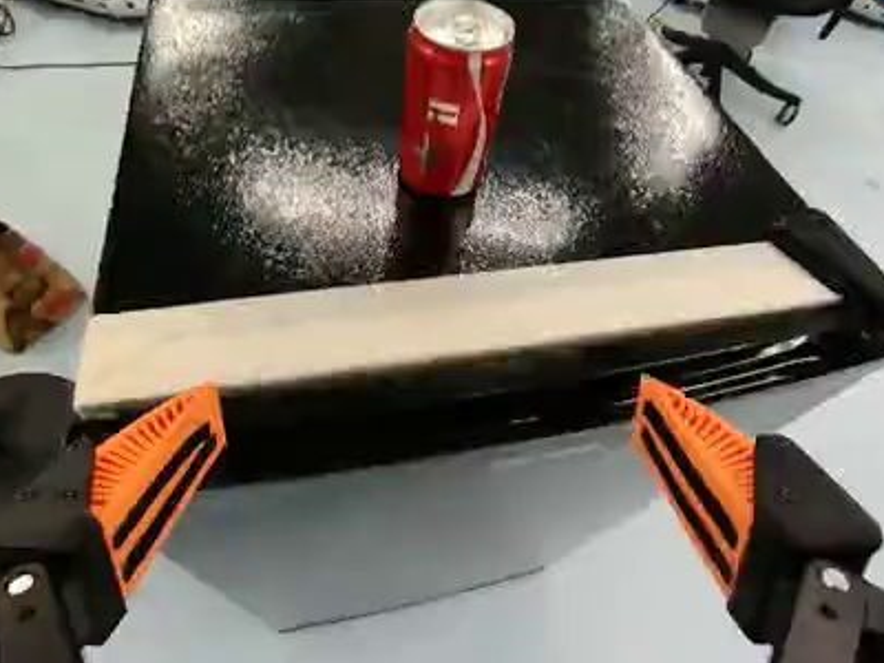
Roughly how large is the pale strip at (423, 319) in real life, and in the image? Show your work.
Real span ≈ 41.8 cm
Endpoints: (80, 365), (800, 269)
Span in pixels = √((800 − 80)² + (365 − 269)²) = 726 px
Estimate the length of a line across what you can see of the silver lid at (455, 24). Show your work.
Real span ≈ 5.3 cm
Endpoints: (413, 20), (512, 30)
Span in pixels = √((512 − 413)² + (30 − 20)²) = 100 px
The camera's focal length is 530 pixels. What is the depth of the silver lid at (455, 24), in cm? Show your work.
Distance = focal length × real span ÷ span in pixels = 530 × 5.3 ÷ 100 = 28.1 cm
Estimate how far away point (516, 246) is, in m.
0.330
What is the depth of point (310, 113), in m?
0.393
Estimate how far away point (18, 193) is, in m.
1.321
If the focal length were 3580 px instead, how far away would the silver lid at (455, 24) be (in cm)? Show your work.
Distance = focal length × real span ÷ span in pixels = 3580 × 5.3 ÷ 100 = 189.7 cm
